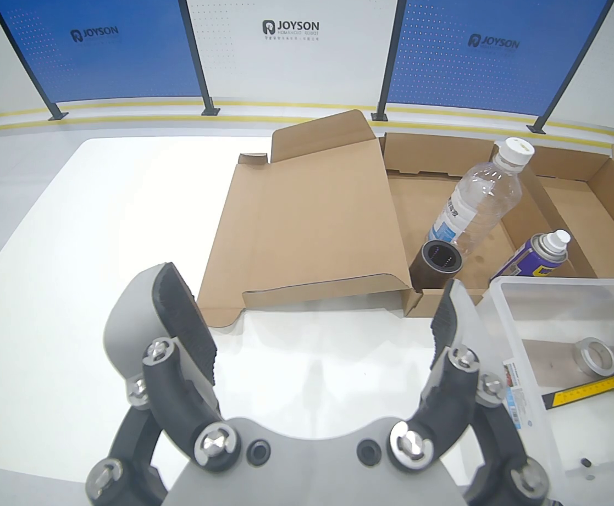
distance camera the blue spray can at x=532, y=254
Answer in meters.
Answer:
0.290 m.
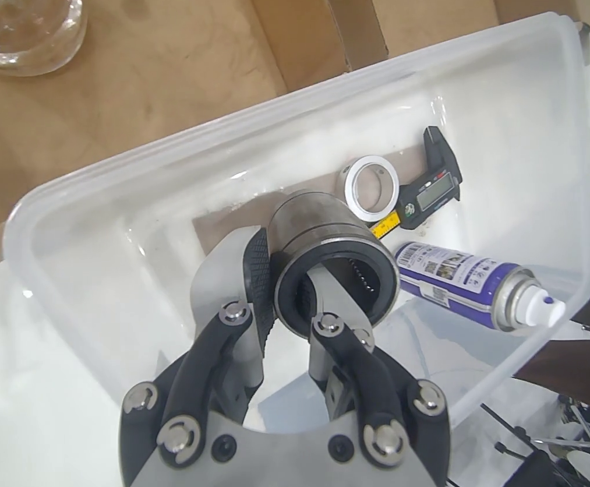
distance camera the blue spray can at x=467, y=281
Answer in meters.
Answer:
0.180 m.
